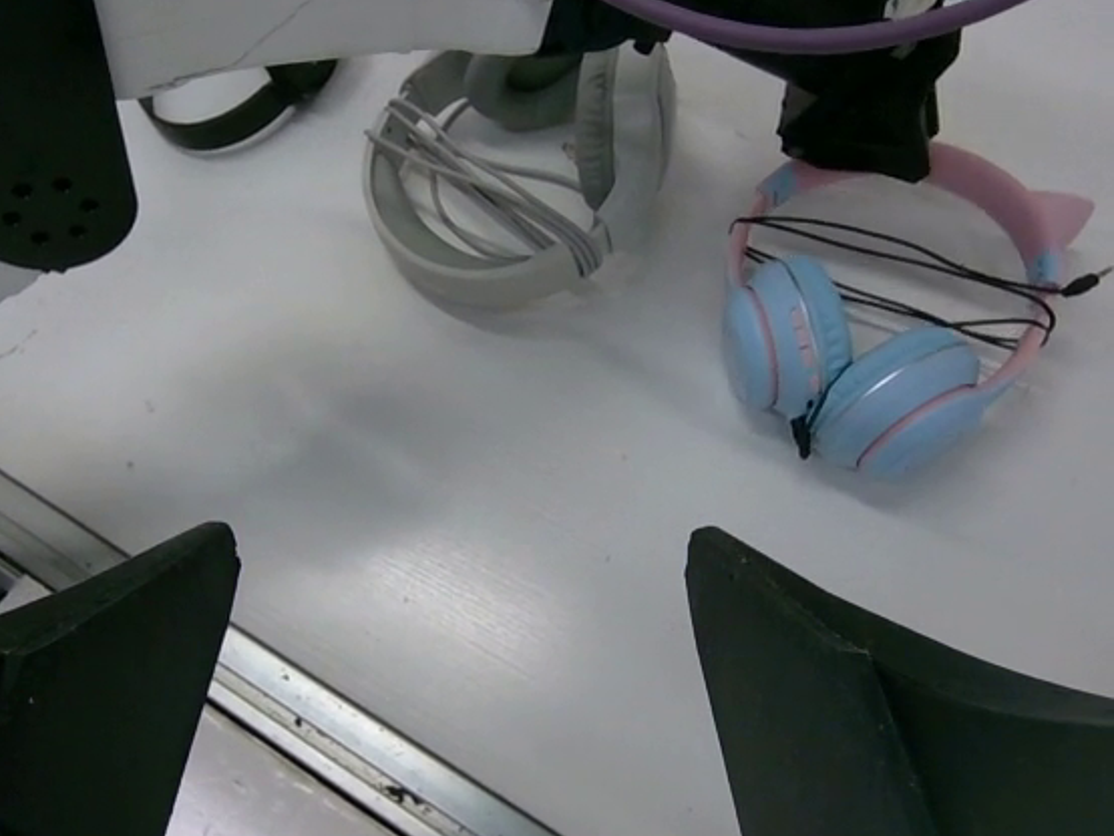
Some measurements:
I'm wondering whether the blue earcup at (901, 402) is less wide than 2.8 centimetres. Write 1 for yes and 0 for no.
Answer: 0
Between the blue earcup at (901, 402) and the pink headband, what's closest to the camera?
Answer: the blue earcup
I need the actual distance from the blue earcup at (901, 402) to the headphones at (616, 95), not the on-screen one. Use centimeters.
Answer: 23.4 centimetres
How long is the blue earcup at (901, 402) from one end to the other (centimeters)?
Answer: 8.9 centimetres
